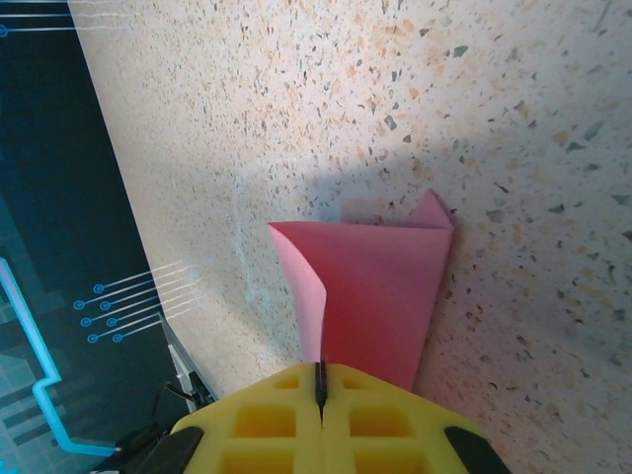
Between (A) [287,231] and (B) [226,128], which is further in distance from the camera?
(B) [226,128]

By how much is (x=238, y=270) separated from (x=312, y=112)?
6.07 inches

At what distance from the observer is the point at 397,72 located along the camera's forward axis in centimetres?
10.4

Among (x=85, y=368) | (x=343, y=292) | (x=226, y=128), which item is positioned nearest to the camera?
(x=343, y=292)

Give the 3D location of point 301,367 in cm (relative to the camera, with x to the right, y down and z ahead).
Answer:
(-0.4, 2.8, 8.7)

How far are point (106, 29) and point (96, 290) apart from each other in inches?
19.46

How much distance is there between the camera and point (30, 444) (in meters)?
0.707

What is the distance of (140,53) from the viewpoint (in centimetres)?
30.7

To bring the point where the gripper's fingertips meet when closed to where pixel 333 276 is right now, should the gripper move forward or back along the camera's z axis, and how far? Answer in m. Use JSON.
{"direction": "forward", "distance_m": 0.034}

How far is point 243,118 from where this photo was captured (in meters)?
0.191

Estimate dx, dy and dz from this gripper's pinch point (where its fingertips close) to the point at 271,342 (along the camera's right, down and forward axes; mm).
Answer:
(-33, 34, 168)

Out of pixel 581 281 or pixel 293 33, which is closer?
pixel 581 281

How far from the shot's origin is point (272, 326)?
0.249 meters

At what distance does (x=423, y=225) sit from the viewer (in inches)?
4.47

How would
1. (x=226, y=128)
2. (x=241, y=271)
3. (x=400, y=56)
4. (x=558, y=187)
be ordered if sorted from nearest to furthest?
(x=558, y=187) → (x=400, y=56) → (x=226, y=128) → (x=241, y=271)

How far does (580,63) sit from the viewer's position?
0.070 metres

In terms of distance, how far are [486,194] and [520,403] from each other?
0.058 meters

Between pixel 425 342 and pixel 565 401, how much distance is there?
0.044 meters

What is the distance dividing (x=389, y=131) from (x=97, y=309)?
0.769m

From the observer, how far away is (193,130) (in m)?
0.261

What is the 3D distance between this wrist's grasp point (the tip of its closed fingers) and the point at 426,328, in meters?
0.044

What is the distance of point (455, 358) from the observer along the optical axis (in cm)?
12.0

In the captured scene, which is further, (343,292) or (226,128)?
(226,128)

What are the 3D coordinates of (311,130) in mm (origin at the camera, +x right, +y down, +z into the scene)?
(-2, -42, 146)

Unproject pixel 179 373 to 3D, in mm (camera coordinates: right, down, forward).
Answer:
(-283, 272, 789)

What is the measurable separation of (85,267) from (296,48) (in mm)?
707

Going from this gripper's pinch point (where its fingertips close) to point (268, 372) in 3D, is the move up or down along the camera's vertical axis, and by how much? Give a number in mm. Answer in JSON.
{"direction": "down", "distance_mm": 64}
